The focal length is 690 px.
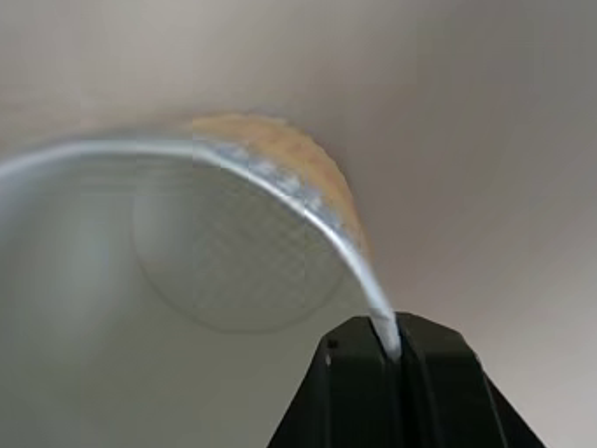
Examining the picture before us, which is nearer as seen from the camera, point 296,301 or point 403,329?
point 403,329

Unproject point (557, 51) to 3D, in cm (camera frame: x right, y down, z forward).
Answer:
(6.4, -4.2, 17.2)

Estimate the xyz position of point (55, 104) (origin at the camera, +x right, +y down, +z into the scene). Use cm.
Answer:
(-6.1, -3.0, 17.8)

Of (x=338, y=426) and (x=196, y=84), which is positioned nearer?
(x=338, y=426)

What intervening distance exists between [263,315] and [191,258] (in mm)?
22

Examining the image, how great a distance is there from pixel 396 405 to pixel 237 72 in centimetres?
11.9

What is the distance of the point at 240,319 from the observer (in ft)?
0.555

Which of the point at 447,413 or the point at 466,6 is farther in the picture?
the point at 466,6

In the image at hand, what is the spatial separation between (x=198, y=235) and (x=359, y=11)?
0.218 feet

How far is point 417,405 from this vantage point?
0.070m

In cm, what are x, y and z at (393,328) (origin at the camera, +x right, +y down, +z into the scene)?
(1.1, 1.3, 8.3)

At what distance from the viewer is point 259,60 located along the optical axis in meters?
0.174

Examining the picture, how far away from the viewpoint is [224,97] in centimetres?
17.6

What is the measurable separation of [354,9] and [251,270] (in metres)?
0.068

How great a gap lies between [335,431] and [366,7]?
12.7 cm

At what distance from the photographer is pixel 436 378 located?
0.237 ft

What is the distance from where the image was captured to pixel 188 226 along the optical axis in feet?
0.548

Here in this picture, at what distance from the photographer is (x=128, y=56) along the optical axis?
17.4cm

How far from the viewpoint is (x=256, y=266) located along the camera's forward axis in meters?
0.167

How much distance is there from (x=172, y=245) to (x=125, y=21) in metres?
0.056

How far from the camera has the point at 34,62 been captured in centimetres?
17.5
